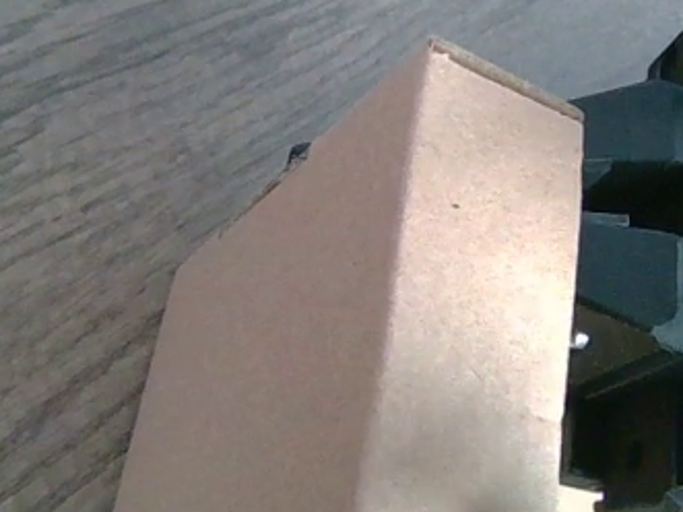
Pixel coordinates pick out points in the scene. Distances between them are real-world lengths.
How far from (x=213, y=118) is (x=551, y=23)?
174 millimetres

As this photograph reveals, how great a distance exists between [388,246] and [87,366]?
0.428 ft

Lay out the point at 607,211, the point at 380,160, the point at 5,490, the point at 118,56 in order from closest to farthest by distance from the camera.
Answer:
the point at 380,160 → the point at 607,211 → the point at 5,490 → the point at 118,56

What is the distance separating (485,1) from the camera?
325mm

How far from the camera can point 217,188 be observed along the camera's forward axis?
243mm

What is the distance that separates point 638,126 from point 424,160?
6.4 cm

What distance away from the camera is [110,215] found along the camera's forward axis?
0.222 metres

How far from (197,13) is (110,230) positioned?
0.076 meters

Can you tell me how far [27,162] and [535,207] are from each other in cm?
14.6

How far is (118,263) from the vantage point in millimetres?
221

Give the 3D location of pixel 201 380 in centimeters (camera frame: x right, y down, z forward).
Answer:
(-3.0, 2.6, 16.9)

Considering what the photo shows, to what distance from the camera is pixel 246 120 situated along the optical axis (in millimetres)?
252

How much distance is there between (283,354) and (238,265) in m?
0.045

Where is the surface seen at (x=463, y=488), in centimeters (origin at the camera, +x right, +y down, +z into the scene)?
(1.5, 2.9, 10.1)

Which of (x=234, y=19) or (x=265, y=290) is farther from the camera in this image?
(x=234, y=19)

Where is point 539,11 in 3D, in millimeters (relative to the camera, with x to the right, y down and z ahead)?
(84, -104, 344)

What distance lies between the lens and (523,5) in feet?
1.110

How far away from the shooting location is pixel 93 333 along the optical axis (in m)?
0.214

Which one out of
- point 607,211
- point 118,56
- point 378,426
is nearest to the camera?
point 378,426

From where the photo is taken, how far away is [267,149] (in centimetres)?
25.5

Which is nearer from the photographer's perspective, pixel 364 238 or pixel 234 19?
pixel 364 238

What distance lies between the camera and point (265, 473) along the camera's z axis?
0.122 meters

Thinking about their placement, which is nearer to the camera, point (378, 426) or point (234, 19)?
point (378, 426)
